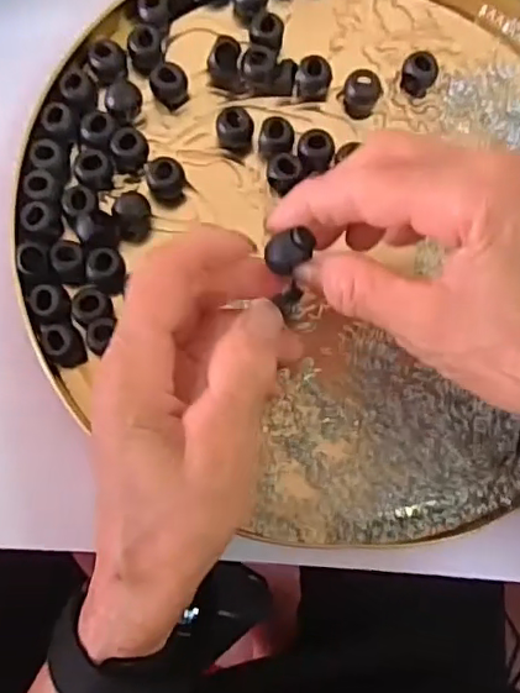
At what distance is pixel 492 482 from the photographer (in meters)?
0.303

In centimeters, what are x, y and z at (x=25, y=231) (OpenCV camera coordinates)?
(-10.3, -5.0, 31.6)

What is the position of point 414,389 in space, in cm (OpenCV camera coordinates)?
(7.0, 2.0, 30.9)

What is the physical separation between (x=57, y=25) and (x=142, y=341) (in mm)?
206

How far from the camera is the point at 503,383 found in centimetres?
21.8

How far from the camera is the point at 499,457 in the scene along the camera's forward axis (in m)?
0.303

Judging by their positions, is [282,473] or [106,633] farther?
[282,473]

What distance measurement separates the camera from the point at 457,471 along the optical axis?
0.987ft

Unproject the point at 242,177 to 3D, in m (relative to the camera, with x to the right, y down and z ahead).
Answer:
(-0.008, -0.079, 0.339)

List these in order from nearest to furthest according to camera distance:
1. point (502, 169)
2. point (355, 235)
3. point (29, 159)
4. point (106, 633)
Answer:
point (502, 169) < point (106, 633) < point (355, 235) < point (29, 159)

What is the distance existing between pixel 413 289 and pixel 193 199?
0.143 meters

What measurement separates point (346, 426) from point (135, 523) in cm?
11.5

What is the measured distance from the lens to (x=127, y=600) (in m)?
0.236

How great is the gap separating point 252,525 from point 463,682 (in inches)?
9.38

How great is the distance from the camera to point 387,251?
0.962 ft

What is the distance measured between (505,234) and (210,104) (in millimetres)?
190

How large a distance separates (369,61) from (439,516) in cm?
22.6

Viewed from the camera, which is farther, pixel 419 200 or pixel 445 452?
pixel 445 452

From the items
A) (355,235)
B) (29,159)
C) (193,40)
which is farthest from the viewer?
(193,40)

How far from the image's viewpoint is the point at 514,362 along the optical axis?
0.703 ft

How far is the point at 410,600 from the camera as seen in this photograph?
44.6cm

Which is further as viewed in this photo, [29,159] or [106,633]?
[29,159]

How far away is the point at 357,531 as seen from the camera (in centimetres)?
29.6
